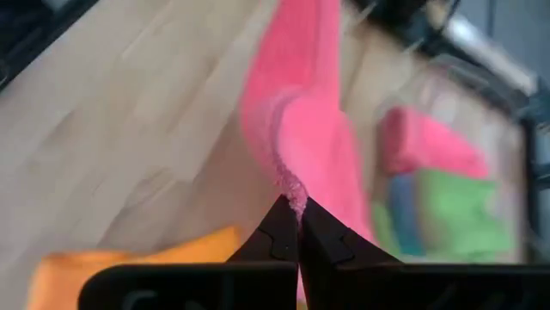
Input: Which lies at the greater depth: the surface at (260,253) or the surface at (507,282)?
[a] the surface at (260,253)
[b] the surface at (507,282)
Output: a
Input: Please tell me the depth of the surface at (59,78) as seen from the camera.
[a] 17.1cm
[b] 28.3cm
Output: b
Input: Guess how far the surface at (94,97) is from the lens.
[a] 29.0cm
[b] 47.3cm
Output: a
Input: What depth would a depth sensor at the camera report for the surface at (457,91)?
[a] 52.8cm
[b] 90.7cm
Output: a
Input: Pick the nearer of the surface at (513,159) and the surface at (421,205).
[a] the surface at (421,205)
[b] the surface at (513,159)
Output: a
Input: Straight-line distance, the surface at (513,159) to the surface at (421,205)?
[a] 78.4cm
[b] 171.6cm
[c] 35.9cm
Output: c
